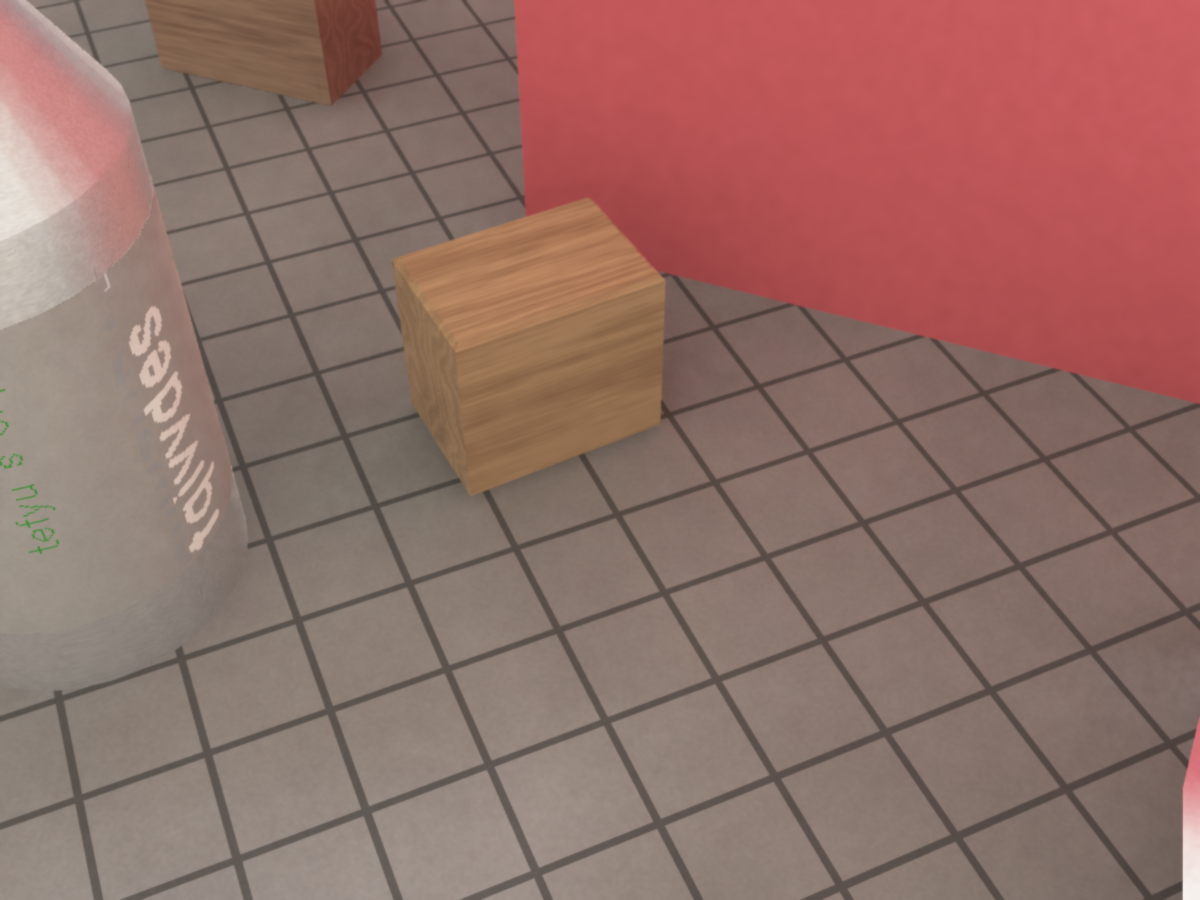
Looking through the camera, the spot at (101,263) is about 18.1cm away.
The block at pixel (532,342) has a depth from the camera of 23.3cm.
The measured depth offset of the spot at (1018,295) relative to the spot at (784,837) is 6.3cm.
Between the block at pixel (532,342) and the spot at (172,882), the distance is 10.0cm.
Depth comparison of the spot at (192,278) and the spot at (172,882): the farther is the spot at (192,278).
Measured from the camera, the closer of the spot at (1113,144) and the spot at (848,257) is the spot at (1113,144).
